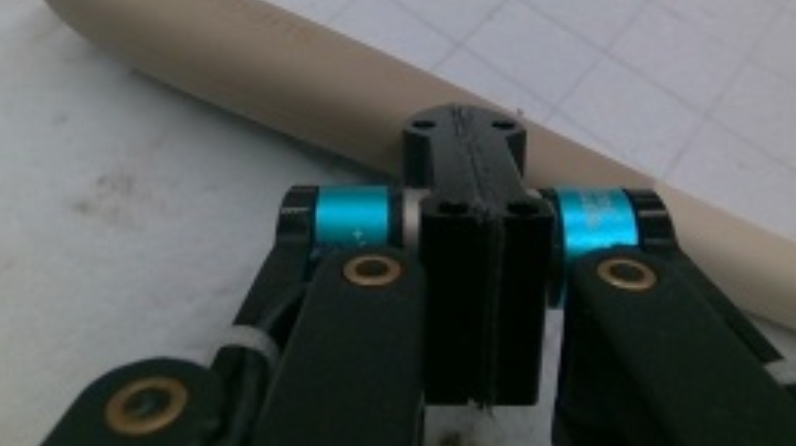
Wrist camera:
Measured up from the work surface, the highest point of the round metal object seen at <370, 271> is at 3.9cm.
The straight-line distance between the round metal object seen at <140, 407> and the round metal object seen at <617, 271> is 5.0cm.
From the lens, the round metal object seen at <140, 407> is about 5.9cm away.
